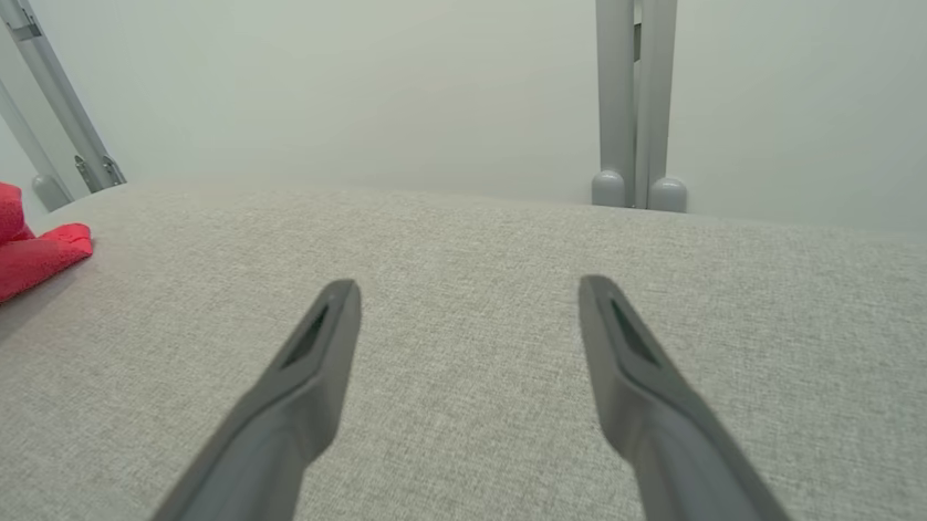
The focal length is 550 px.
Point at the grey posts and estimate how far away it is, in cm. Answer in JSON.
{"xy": [613, 21], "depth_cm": 55.4}
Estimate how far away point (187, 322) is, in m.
0.306
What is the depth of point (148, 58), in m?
0.886
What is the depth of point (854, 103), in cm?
48.7
